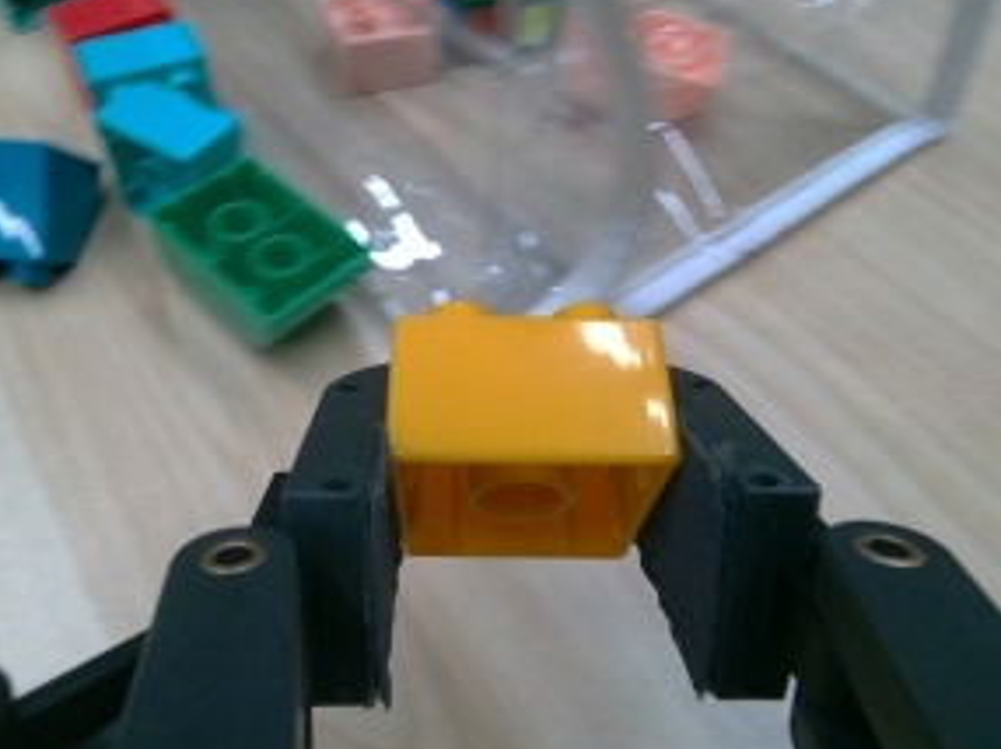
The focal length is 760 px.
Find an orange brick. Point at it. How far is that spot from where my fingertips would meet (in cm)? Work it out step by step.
Where the fingertips would meet: at (514, 416), depth ≈ 11.2 cm
Orange brick: at (530, 421), depth ≈ 7.8 cm
Ahead = object depth − fingertip depth = 7.8 − 11.2 = -3.4 cm
Right of the fingertips ≈ -0.1 cm
Down from the fingertips ≈ -0.1 cm
Total distance = √(ahead² + right² + down²) = √((-3.4)² + (-0.1)² + (-0.1)²) = 3.4 cm
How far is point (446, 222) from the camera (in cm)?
21.6
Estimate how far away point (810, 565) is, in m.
0.071
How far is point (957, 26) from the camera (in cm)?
22.5
